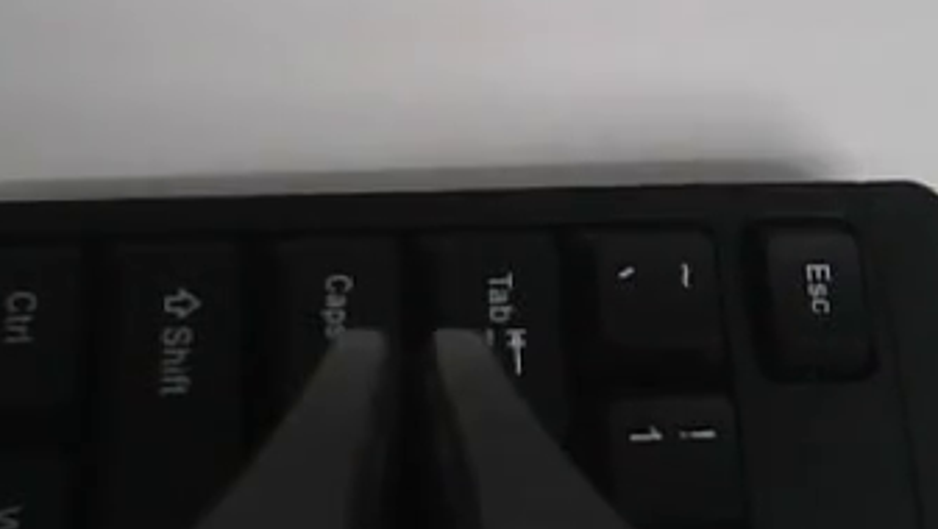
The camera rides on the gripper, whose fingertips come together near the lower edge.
How far is it from the fingertips to the key at (x=173, y=382)? A rough figure will do. Write numbers in words.

Two inches

Should the jaws be shifted right to match up with the keyboard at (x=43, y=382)? Write 1 for yes and 0 for no.

0

